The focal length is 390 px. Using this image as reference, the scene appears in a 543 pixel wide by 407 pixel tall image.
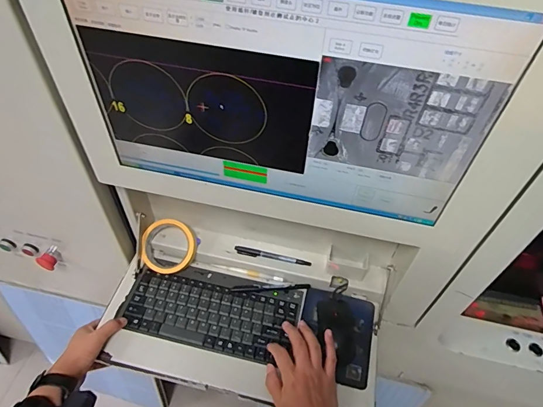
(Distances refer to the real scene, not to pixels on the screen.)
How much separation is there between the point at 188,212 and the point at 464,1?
0.56 meters

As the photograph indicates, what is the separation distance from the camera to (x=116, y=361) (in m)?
0.60

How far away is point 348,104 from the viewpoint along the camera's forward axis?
375 mm

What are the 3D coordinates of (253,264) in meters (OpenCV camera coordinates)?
(-0.032, 0.109, 0.701)

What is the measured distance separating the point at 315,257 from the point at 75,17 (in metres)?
0.51

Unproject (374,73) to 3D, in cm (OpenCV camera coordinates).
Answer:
(9.2, -11.6, 34.6)

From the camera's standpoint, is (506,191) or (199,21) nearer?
(199,21)

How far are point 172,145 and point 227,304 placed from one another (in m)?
0.31

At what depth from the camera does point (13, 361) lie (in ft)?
4.57

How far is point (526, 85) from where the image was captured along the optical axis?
0.32 m

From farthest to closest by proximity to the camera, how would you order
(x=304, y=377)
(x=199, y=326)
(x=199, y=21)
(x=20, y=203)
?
(x=20, y=203) > (x=199, y=326) > (x=304, y=377) > (x=199, y=21)

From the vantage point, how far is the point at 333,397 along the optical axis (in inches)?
21.82

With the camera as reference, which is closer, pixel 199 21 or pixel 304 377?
pixel 199 21

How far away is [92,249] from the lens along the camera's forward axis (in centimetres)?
142.2

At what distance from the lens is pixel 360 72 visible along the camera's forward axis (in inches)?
13.68

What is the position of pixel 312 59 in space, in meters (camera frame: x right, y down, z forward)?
(0.036, -0.129, 0.348)

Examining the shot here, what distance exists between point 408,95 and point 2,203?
4.411 ft

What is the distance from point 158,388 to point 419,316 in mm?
1019

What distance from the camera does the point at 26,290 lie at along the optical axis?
38.49 inches

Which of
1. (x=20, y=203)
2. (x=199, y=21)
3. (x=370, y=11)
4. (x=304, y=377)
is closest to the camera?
(x=370, y=11)

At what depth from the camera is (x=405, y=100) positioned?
35.9 centimetres

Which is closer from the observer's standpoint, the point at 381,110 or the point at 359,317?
the point at 381,110

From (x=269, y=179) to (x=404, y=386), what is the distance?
653 mm
